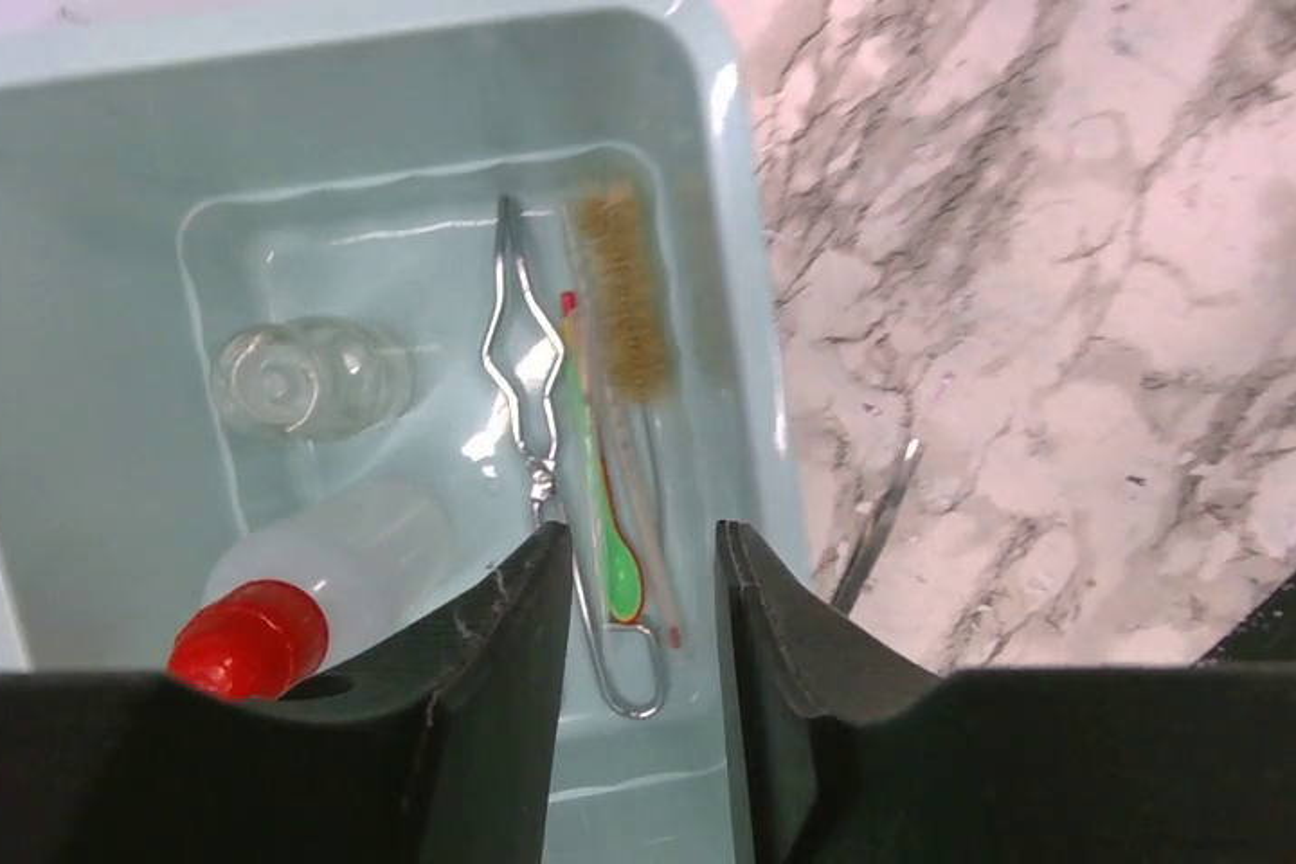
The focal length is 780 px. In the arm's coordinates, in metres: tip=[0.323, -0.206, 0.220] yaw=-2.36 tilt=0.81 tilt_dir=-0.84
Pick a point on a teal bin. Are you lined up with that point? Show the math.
Teal bin: pixel (78, 216)
Going straight down, the gripper lands at: (638, 457)
Error right in the image ≈ -0.168 m
Error up in the image ≈ 0.081 m
Image right, in the arm's axes = (cos(yaw), sin(yaw)) = (cos(-2.36), sin(-2.36)) = (-0.710, -0.704)
Image up, in the arm's axes = (-sin(yaw), cos(yaw)) = (0.704, -0.710)
Move = error right × image right + error up × image up = -0.168 × (-0.710, -0.704) + 0.081 × (0.704, -0.710) = (0.176, 0.061) m
New position = tip + move = (0.323, -0.206) + (0.176, 0.061) = (0.499, -0.145) m
Distance to move = √(0.176² + 0.061²) = 0.186 m
Lined up (within 0.02 m)? 0.186 ≥ 0.02, so no
